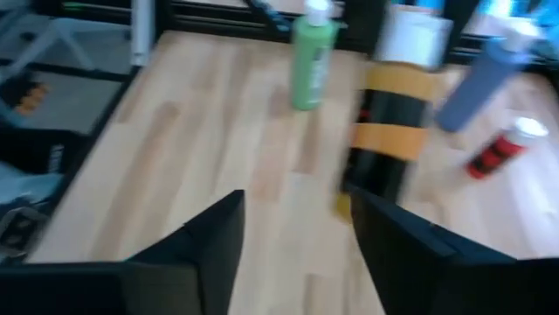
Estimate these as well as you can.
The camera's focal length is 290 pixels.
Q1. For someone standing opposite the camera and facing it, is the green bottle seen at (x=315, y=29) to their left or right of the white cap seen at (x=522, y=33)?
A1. right

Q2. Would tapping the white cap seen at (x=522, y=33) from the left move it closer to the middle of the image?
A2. no

